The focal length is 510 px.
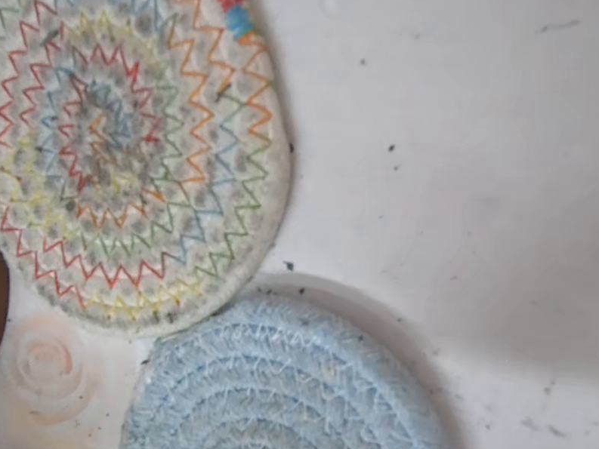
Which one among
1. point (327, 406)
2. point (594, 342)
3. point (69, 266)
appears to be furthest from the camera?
point (69, 266)

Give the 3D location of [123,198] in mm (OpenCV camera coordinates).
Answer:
(-49, -6, 147)

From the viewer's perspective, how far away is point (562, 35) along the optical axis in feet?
0.362

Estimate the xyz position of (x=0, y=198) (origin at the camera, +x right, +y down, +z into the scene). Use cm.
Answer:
(-9.1, -0.6, 16.3)

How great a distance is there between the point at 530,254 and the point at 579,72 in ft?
0.123

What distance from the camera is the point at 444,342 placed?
0.396 feet

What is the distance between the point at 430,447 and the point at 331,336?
3.6 cm

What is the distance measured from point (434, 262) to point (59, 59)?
11.6 centimetres

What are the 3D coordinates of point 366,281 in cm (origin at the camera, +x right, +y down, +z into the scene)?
(1.7, 1.4, 12.8)

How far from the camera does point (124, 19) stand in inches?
5.70

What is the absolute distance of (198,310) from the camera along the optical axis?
140mm

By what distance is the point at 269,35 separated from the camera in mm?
135

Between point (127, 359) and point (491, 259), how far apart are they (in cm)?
11.3

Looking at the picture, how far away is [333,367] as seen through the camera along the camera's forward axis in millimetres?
130

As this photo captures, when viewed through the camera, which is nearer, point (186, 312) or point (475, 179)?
point (475, 179)

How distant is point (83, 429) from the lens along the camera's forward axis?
168 millimetres

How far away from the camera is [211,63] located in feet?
0.442

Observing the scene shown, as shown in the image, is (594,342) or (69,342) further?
(69,342)

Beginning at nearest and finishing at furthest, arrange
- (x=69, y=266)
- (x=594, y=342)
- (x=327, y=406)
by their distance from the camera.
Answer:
(x=594, y=342), (x=327, y=406), (x=69, y=266)

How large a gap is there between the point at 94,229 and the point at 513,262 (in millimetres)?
115

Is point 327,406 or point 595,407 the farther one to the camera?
point 327,406

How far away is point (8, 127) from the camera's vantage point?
6.32 inches

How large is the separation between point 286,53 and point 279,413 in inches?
3.51
